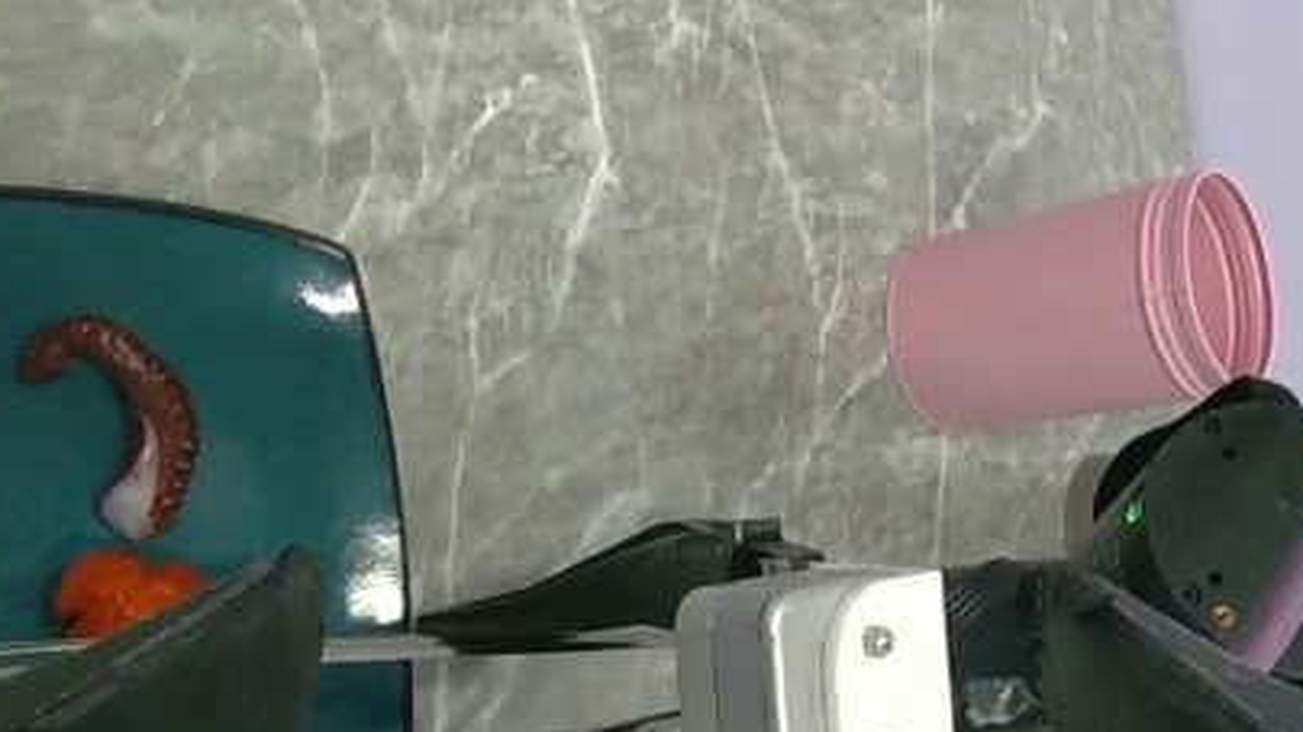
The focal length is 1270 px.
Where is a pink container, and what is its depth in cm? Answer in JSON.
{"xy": [1130, 298], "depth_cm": 54.9}
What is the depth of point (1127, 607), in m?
0.129
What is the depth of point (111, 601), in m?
0.312
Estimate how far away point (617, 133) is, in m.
0.510
